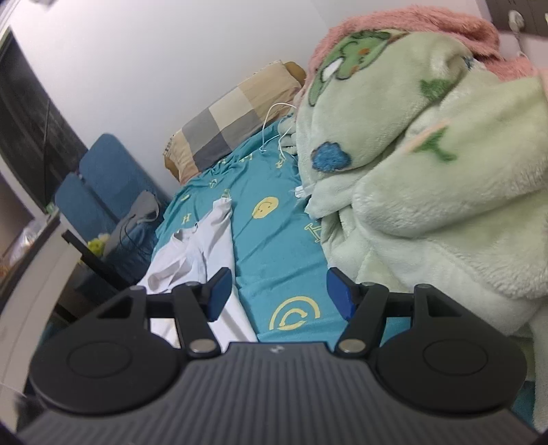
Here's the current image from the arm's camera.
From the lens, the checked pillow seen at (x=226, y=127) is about 103.9 centimeters away.
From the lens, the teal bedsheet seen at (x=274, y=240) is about 48.6 centimeters away.
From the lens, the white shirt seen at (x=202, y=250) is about 55.2 centimeters away.
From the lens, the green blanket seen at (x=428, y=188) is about 13.8 centimeters away.
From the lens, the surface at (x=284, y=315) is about 34.3 centimeters away.
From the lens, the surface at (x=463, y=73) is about 18.8 centimeters away.
